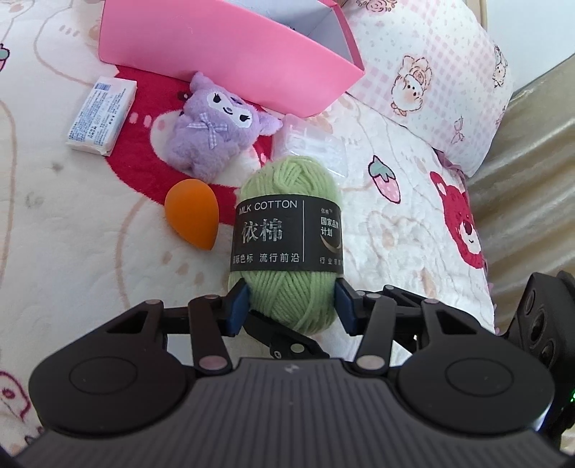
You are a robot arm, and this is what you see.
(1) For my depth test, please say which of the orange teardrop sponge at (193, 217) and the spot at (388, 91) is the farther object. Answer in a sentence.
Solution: The spot at (388, 91) lies farther out.
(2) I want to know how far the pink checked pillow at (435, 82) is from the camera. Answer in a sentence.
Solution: I'd say 0.457 m.
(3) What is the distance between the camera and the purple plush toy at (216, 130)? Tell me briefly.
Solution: 0.213 m or so.
